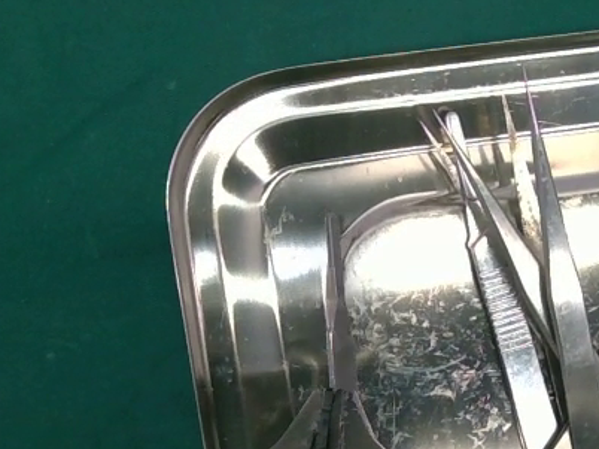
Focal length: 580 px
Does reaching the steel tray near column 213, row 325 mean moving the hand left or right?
left
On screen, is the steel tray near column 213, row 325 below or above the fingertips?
above
